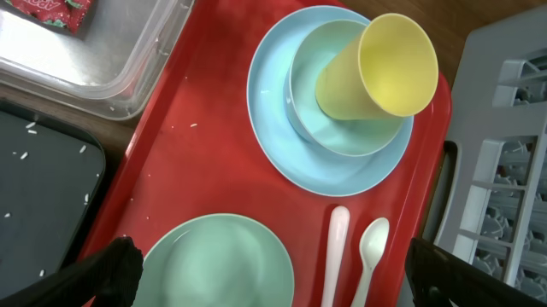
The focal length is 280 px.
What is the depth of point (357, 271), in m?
0.29
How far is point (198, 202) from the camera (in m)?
0.24
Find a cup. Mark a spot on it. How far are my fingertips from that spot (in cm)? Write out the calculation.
Where the fingertips would meet: pixel (270, 252), depth ≈ 9.5 cm
Cup: pixel (355, 96), depth ≈ 20.6 cm
Ahead = object depth - fingertip depth = 20.6 - 9.5 = 11.1 cm
Right of the fingertips ≈ 6.2 cm
Down from the fingertips ≈ -7.7 cm
Total distance = √(ahead² + right² + down²) = √(11.1² + 6.2² + (-7.7)²) = 14.9 cm
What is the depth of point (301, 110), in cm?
27.2
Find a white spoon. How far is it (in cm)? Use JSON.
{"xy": [377, 231], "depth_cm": 29.4}
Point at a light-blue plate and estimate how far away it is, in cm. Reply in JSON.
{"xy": [331, 174], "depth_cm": 28.1}
